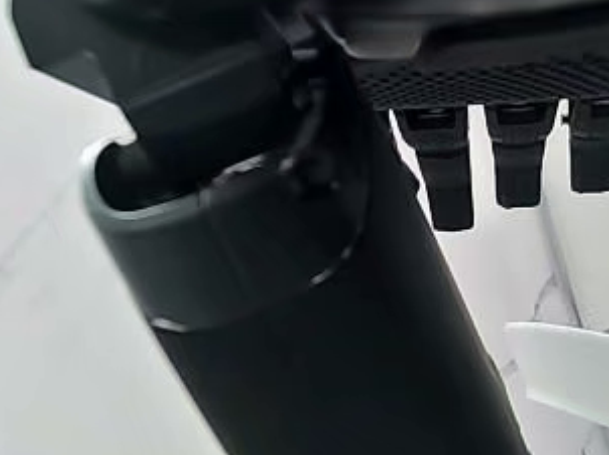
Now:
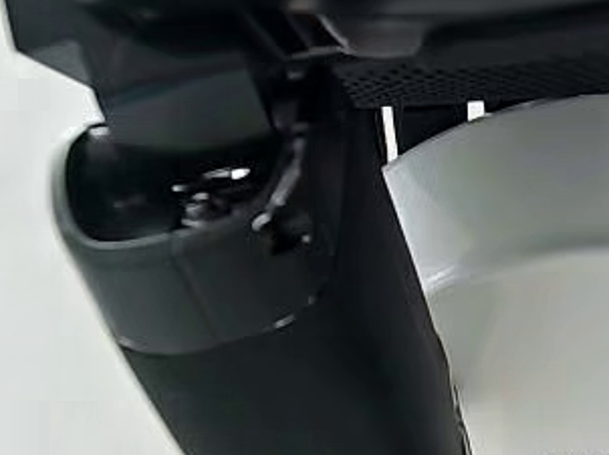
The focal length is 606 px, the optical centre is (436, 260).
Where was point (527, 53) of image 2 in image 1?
on the gripper
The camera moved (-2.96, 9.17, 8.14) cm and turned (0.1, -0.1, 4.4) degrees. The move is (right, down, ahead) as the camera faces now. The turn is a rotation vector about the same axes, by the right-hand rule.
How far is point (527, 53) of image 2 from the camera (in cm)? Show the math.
Same point in image 1: it moves with the camera, so can't triangulate
Depth by eye ≈ 6.2 cm
